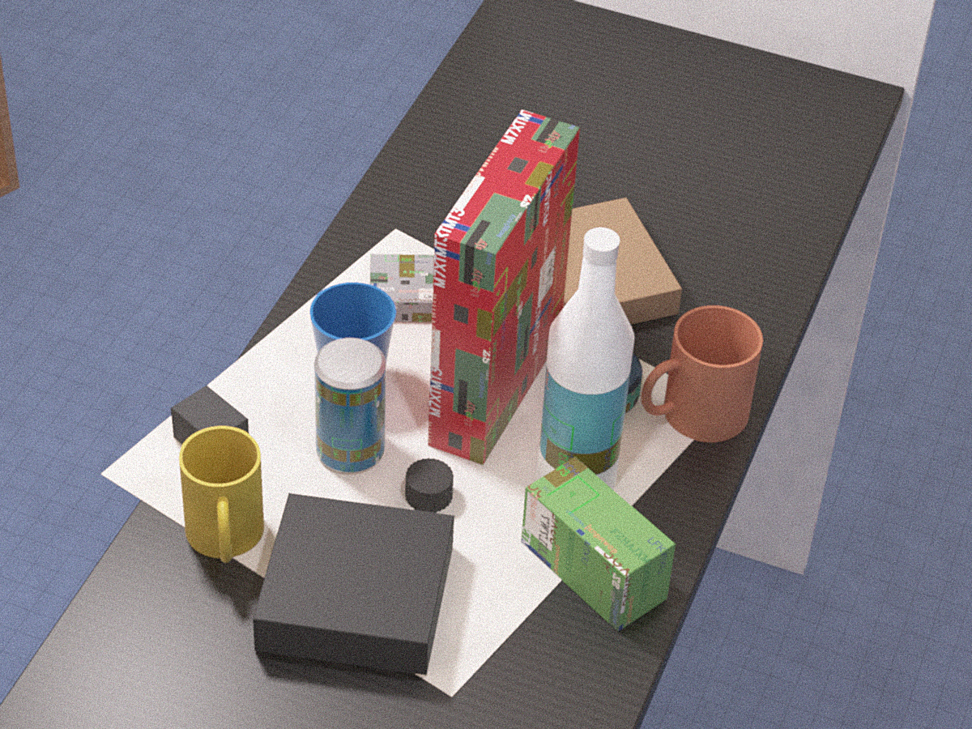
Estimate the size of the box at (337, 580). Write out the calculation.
True span ≈ 15.7 cm
Edge pixels: (266, 570), (442, 595)
Span in pixels = √((442 - 266)² + (595 - 570)²) = 178 px
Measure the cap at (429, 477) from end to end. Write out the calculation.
True span ≈ 5.1 cm
Edge pixels: (429, 458), (429, 511)
Span in pixels = 511 - 458 = 53 px
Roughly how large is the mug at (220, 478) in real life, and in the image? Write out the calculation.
True span ≈ 12.6 cm
Edge pixels: (218, 426), (225, 561)
Span in pixels = √((225 - 218)² + (561 - 426)²) = 135 px
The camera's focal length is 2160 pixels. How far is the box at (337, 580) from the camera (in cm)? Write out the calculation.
Depth = focal length × true span / span in pixels = 2160 × 15.7 / 178 = 190.5 cm
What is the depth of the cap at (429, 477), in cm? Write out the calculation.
Depth = focal length × true span / span in pixels = 2160 × 5.1 / 53 = 207.8 cm
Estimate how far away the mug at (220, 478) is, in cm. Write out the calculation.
Depth = focal length × true span / span in pixels = 2160 × 12.6 / 135 = 201.6 cm
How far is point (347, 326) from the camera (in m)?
2.115
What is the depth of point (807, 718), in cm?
295.1
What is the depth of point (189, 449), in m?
1.942
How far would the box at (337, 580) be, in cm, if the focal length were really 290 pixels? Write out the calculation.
Depth = focal length × true span / span in pixels = 290 × 15.7 / 178 = 25.6 cm
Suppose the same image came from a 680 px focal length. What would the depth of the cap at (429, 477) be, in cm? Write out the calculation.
Depth = focal length × true span / span in pixels = 680 × 5.1 / 53 = 65.4 cm
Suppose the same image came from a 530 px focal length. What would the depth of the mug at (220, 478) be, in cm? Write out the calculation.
Depth = focal length × true span / span in pixels = 530 × 12.6 / 135 = 49.5 cm
